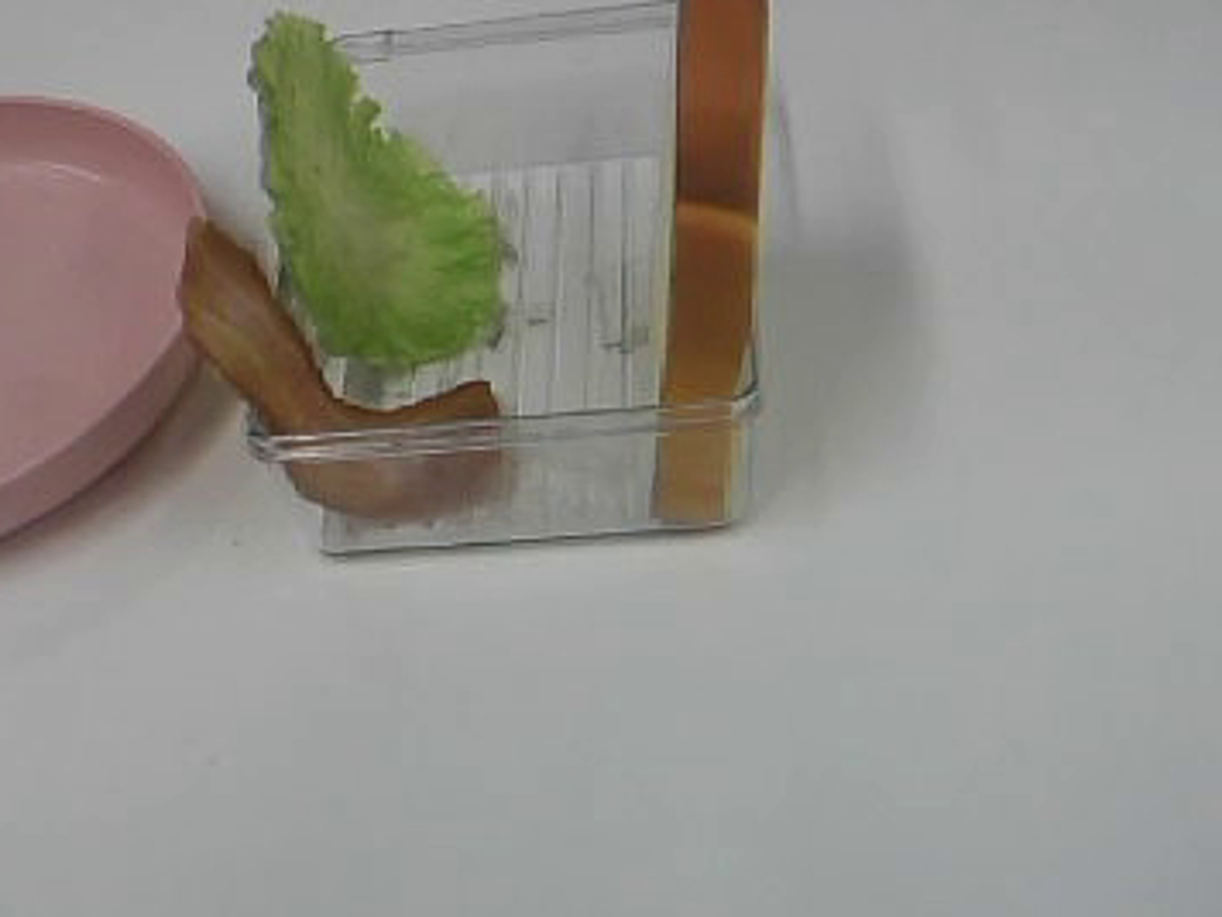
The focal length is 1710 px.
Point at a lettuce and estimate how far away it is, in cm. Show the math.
Position in the image: (369, 214)
Edge pixels: (258, 116), (469, 351)
Span in the image = √((469 - 258)² + (351 - 116)²) = 316 px
Real span ≈ 9.0 cm
Distance = focal length × real span / span in the image = 1710 × 9.0 / 316 = 48.7 cm
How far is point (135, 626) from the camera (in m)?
0.463
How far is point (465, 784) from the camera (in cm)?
41.5
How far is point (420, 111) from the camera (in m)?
0.569
